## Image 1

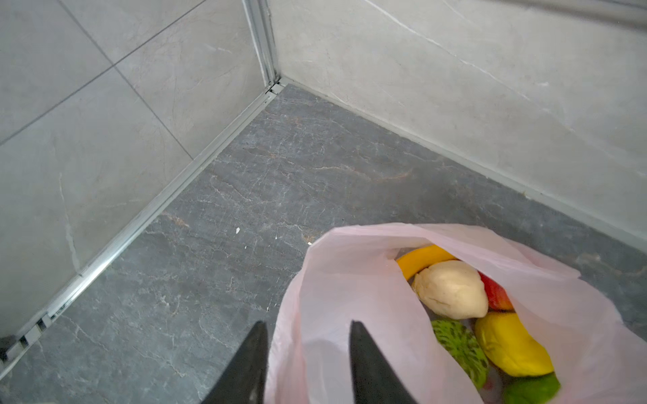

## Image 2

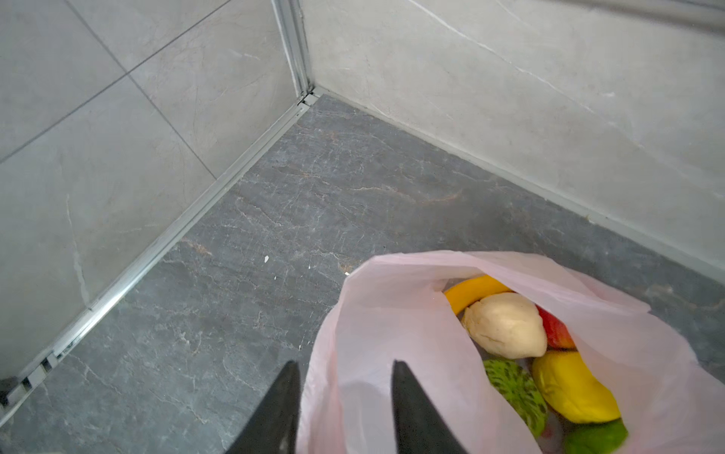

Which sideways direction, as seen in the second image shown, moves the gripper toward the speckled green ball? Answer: right
